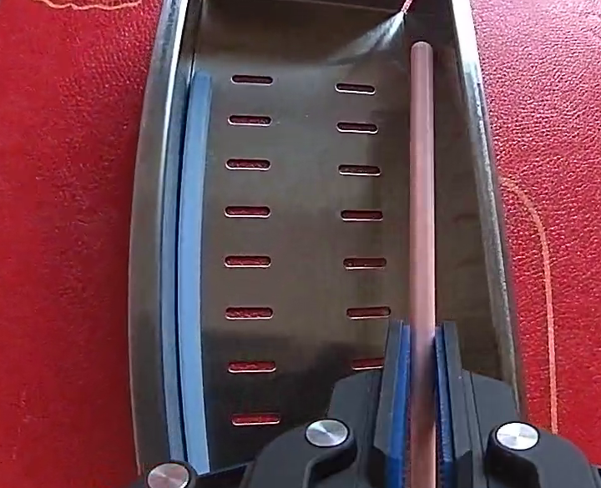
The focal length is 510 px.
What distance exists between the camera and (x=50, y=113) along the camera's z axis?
6.38 inches

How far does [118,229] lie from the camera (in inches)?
6.19

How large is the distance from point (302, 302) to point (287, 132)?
2.25 inches

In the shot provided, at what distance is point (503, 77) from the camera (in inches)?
7.55

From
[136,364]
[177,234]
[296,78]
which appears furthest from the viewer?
[296,78]

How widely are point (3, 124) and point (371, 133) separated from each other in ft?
0.440

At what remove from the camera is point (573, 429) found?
16.0 cm

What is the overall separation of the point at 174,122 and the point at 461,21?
0.305 ft

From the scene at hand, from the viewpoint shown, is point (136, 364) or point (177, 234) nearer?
point (136, 364)

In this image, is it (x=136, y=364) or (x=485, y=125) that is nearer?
(x=136, y=364)

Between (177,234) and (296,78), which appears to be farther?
(296,78)

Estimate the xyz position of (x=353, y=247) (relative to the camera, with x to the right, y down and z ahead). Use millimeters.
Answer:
(17, 1, 166)

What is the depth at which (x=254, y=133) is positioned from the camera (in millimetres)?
170

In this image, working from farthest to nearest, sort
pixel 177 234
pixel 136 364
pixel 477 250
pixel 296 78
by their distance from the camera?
pixel 296 78, pixel 177 234, pixel 477 250, pixel 136 364

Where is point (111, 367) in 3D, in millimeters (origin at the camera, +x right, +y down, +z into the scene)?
(-59, 37, 147)

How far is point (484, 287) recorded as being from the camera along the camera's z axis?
0.423ft

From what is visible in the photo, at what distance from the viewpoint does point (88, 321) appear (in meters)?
0.149

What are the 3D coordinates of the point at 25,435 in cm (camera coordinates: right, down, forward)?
(-8.9, 6.0, 13.8)

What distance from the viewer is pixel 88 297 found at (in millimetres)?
151

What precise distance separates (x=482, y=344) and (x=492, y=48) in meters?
0.132

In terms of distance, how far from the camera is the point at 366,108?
0.178 m

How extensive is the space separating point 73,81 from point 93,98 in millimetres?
12

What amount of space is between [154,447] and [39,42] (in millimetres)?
148
